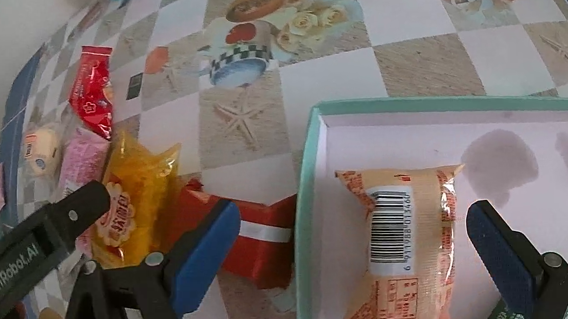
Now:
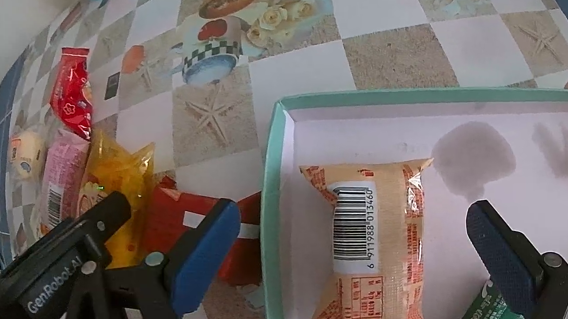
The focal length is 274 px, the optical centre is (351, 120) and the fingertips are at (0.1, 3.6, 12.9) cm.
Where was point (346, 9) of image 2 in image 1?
[376, 17]
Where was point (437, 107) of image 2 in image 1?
[467, 115]
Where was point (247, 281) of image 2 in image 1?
[274, 284]
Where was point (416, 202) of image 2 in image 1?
[449, 206]
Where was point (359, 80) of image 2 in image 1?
[391, 87]
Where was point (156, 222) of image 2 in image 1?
[180, 224]
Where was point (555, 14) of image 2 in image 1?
out of view
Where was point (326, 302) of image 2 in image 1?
[359, 304]
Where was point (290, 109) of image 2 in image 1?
[324, 115]
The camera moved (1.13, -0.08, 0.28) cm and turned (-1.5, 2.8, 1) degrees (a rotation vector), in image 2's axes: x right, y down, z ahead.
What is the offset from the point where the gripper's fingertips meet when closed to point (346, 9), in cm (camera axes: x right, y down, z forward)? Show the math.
Match in image 1: (376, 17)
Lens distortion: too large to triangulate
Depth ~ 18.9 cm
Right of the camera ~ -0.3 cm
Down from the camera ~ -8.1 cm
From the fingertips = (right, down, depth) - fingertips = (-0.3, -8.1, 18.9) - (0.1, 3.6, 12.9) = (-0.4, -11.7, 6.0) cm
If I closed now, would that point be between the fingertips? no
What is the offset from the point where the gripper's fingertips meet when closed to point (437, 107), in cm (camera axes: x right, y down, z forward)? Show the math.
Match in image 1: (467, 115)
Lens distortion: too large to triangulate
Depth ~ 15.1 cm
Right of the camera ~ 4.9 cm
Down from the camera ~ -0.7 cm
From the fingertips = (right, down, depth) - fingertips = (4.9, -0.7, 15.1) - (0.1, 3.6, 12.9) = (4.8, -4.3, 2.2) cm
If I closed now, would that point be between the fingertips? no
